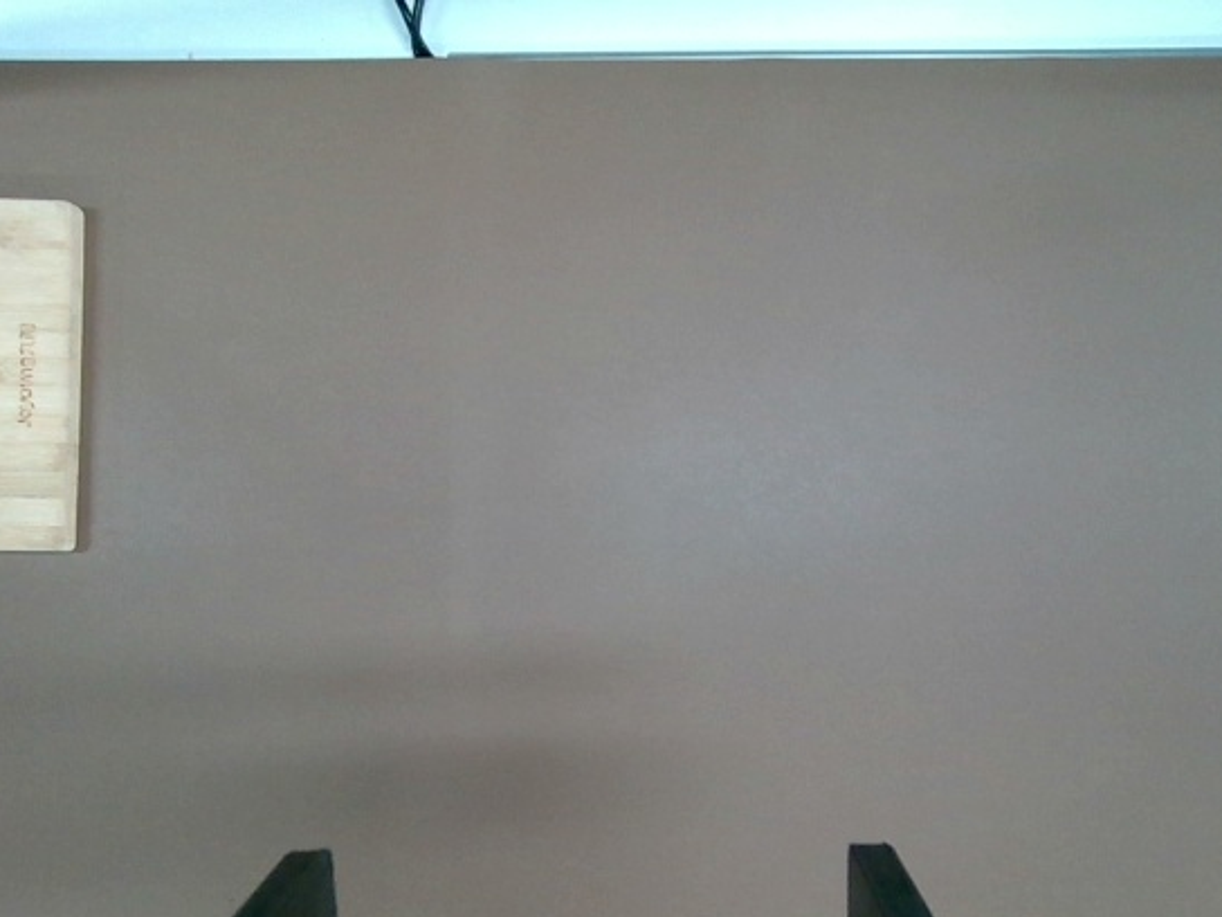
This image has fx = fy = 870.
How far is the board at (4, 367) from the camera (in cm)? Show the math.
Actual size: about 23.9 cm
Endpoints: (4, 201), (4, 549)
Size in the image = 549 - 201 = 348 px
Depth = focal length * actual size / size in the image = 870 * 23.9 / 348 = 59.8 cm
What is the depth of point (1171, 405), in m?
0.612
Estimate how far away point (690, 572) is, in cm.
60.6
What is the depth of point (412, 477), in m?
0.604
